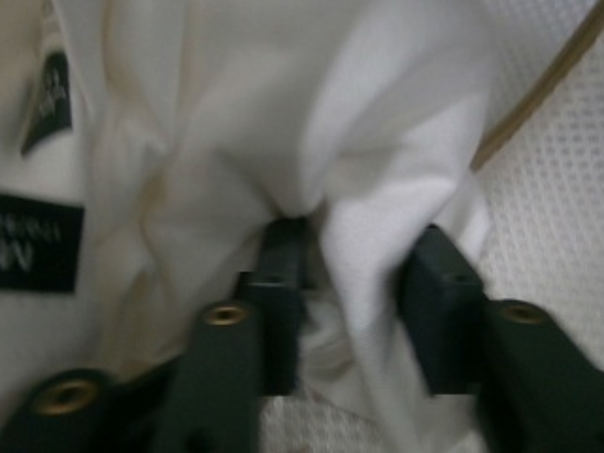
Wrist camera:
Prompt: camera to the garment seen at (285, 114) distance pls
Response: Close to 84 millimeters.

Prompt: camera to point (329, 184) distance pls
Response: Close to 89 millimeters.

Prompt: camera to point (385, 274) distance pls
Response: Close to 85 millimeters.

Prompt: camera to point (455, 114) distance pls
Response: Close to 95 millimeters.

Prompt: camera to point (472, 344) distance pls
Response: Close to 71 millimeters.

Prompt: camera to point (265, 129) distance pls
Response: Close to 84 millimeters.

